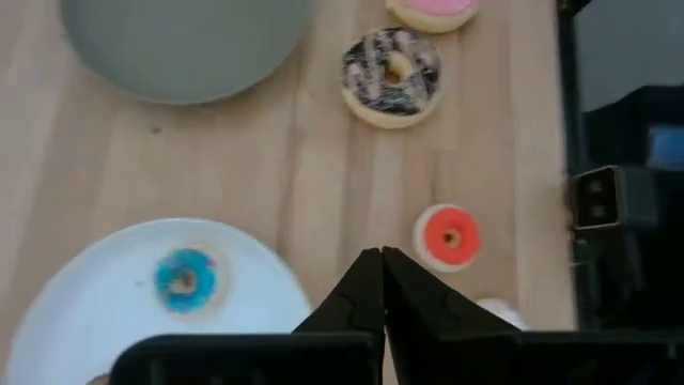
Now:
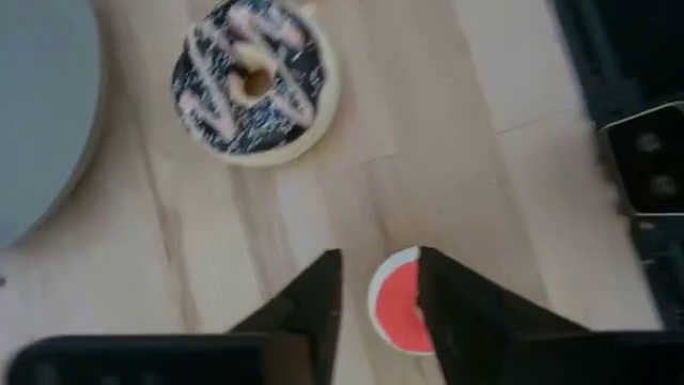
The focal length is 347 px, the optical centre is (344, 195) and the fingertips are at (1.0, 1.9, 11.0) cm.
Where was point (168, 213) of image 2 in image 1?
[297, 130]
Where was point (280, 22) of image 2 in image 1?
[425, 50]
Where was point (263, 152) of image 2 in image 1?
[387, 114]
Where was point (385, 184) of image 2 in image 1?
[443, 167]
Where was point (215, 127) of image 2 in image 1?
[367, 89]
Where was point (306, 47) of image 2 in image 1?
[434, 69]
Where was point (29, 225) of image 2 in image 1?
[204, 100]
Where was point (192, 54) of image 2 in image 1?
[367, 44]
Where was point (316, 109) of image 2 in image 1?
[428, 104]
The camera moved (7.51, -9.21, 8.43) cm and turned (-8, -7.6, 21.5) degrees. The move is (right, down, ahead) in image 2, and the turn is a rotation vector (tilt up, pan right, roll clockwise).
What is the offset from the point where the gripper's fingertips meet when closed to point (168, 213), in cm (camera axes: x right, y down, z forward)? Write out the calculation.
Match in image 1: (297, 130)
Lens distortion: small
With the camera's turn undone = (297, 130) rotated by (8, 7.6, -21.5) degrees = (312, 94)
Shift in x = 312 − 168 = 144 px
Pixels from centre = 312 − 344 = -32 px
Depth = (focal length × move right − pixels from centre × move ahead) ÷ shift = (347 × 7.51 − (-32) × 8.43) ÷ 144 = (2605.97 − (-269.76)) ÷ 144 = 2875.73 ÷ 144 = 20.0 cm
Right of the camera ≈ -10.3 cm
Down from the camera ≈ 1.0 cm
Offset = (right, down, depth) − fingertips = (-10.3, 1.0, 20.0) − (1.0, 1.9, 11.0) = (-11.3, -0.9, 9.0) cm
Between the fingers? no
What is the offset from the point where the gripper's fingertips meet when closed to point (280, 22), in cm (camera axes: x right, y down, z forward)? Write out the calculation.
Match in image 1: (425, 50)
Lens distortion: small
With the camera's turn undone = (425, 50) rotated by (8, 7.6, -21.5) degrees = (407, -47)
Shift in x = 407 − 280 = 127 px
Pixels from centre = 407 − 344 = 63 px
Depth = (focal length × move right − pixels from centre × move ahead) ÷ shift = (347 × 7.51 − 63 × 8.43) ÷ 127 = (2605.97 − 531.09) ÷ 127 = 2074.88 ÷ 127 = 16.3 cm
Right of the camera = (x − centre x) × depth ÷ focal length = (280 − 344) × 16.3 ÷ 347 = -3.0 cm
Down from the camera = (y − centre y) × depth ÷ focal length = (22 − 195) × 16.3 ÷ 347 = -8.1 cm
Offset = (right, down, depth) − fingertips = (-3.0, -8.1, 16.3) − (1.0, 1.9, 11.0) = (-4.0, -10.0, 5.3) cm
Between the fingers? no
